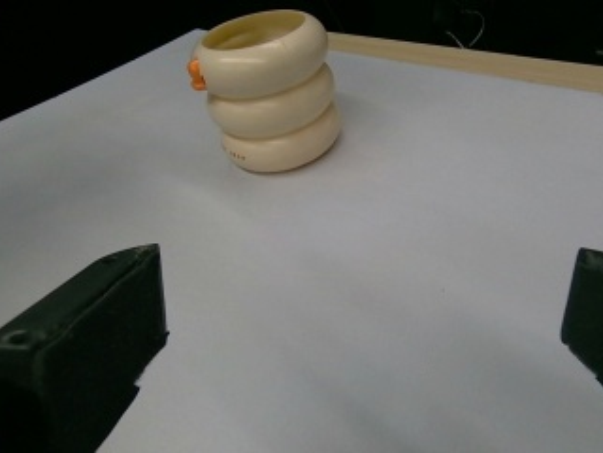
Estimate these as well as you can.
(1) What is the Euclidean distance between the cup at (272,89) and the point at (355,257)?
Solution: 12.9 cm
(2) What is the Euclidean distance between the point at (234,191) and the point at (100,218)?
Solution: 11.4 cm
(3) What is the Euclidean distance between the point at (400,146) and the point at (573,170)?
Solution: 12.5 cm
(4) What is the Euclidean distance between the point at (302,321) and the point at (157,108)?
Solution: 35.8 cm
(5) What depth does the camera see the cup at (272,89) at?
Solution: 28.3 cm
(6) What's the z-distance of the point at (302,321) from the camera?
Solution: 23.1 cm
(7) Tell me whether the point at (100,218) is closer to the camera than the point at (157,108). Answer yes or no.
Solution: yes
(8) Tell me the distance from the viewpoint to the point at (355,257).
Solution: 25.6 cm
